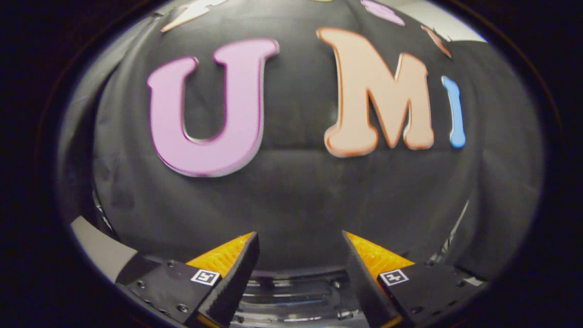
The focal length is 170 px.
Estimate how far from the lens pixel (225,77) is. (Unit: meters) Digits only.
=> 0.259
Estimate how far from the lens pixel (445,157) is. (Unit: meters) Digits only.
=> 0.345
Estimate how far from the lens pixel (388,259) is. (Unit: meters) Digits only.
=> 0.079
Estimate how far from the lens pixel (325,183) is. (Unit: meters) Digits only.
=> 0.320
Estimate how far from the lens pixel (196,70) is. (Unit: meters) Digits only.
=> 0.250
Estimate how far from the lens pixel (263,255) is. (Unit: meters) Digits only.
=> 0.360
